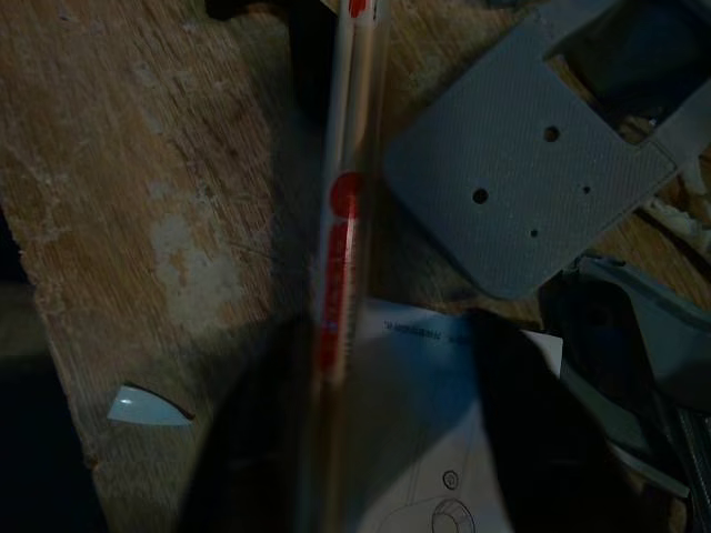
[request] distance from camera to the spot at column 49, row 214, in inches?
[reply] 5.0 inches.
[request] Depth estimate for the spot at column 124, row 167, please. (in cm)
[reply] 13.0 centimetres.
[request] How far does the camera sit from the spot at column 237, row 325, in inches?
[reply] 4.9 inches.
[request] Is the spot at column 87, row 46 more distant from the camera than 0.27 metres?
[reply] No.
